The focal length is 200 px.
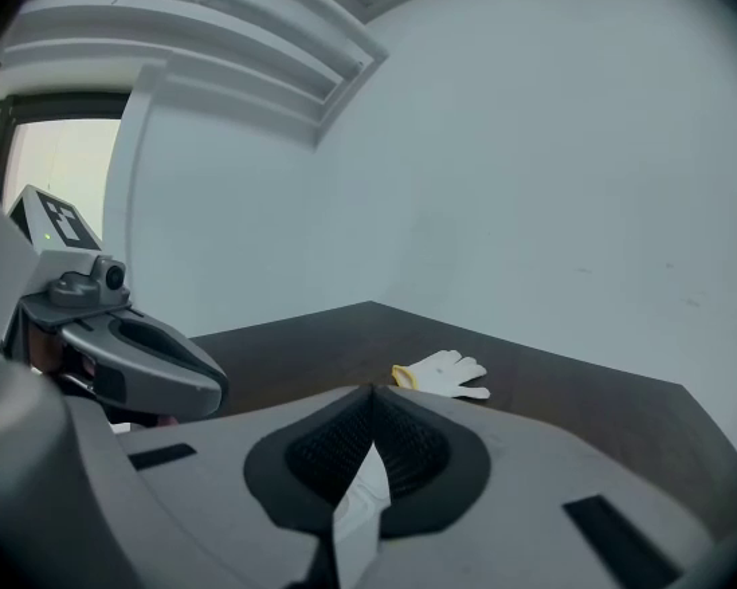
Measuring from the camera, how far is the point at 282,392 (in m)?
0.31

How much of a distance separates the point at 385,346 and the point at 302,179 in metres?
1.14

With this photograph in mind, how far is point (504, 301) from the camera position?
582mm

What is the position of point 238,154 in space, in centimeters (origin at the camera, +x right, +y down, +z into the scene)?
(-68.6, -72.1, 82.3)

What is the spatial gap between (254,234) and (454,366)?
1.10 m

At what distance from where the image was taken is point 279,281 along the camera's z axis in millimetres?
1146

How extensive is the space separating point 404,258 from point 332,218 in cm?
51.7

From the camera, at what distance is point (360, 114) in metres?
0.87

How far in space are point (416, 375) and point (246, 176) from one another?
1190 millimetres

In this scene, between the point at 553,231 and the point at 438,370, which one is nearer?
the point at 438,370

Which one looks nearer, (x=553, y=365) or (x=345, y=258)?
(x=553, y=365)

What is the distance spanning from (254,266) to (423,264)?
0.88m

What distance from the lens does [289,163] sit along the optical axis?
3.411 ft

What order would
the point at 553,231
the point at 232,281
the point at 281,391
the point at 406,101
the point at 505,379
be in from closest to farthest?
the point at 281,391
the point at 505,379
the point at 553,231
the point at 406,101
the point at 232,281

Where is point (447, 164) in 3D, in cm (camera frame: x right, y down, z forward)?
(29.3, -48.1, 64.1)

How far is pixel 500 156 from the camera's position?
521 mm

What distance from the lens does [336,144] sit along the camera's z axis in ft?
3.29

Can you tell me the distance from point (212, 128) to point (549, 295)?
1.58 metres

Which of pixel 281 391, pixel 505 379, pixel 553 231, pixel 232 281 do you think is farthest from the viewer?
pixel 232 281

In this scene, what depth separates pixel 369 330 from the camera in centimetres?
60.1

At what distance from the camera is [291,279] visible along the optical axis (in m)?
1.20

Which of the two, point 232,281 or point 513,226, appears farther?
point 232,281

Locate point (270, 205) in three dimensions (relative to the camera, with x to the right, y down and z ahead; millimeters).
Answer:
(-553, -494, 1020)
